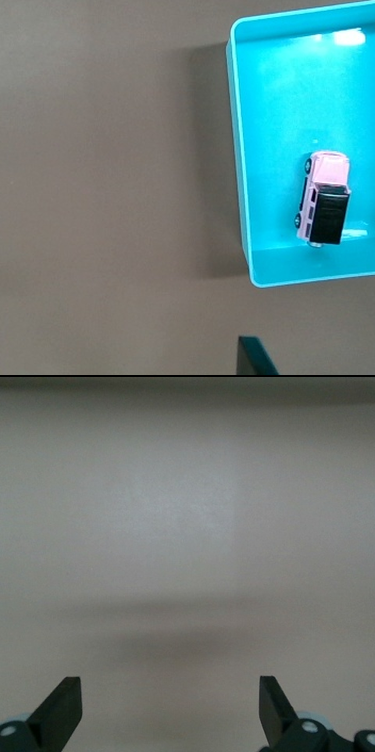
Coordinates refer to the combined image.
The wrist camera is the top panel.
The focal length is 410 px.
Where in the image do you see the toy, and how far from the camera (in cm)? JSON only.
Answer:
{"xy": [323, 198], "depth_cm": 55.9}

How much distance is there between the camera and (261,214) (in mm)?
608

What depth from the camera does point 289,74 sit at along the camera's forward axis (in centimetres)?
57.1

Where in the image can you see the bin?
(243,151)

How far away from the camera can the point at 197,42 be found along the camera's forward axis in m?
0.553

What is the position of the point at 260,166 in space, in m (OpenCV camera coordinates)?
(0.101, -0.029, 0.594)

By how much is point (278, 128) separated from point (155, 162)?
17.6cm

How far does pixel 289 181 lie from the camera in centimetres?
60.1

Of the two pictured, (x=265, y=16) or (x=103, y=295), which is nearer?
(x=265, y=16)

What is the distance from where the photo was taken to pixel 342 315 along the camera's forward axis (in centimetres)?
63.9

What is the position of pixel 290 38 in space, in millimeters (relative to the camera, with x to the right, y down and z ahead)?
(134, -196, 562)

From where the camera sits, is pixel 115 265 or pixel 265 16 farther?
pixel 115 265

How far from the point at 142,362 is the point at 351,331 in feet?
1.065

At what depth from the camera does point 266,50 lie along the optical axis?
1.848ft

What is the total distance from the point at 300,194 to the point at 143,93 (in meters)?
0.265

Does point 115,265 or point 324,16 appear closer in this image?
point 324,16

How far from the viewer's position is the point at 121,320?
620mm

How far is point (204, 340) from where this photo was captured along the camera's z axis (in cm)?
63.4

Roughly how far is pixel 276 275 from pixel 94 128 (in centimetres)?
31.2
